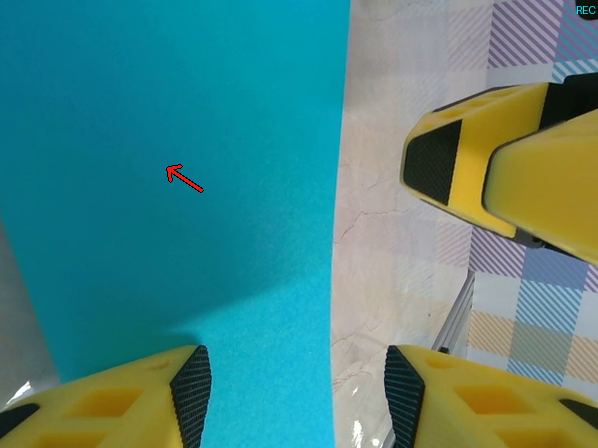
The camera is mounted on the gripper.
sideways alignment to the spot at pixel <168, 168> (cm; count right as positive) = -3.8
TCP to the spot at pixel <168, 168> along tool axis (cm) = 3.9
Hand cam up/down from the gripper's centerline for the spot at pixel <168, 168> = up
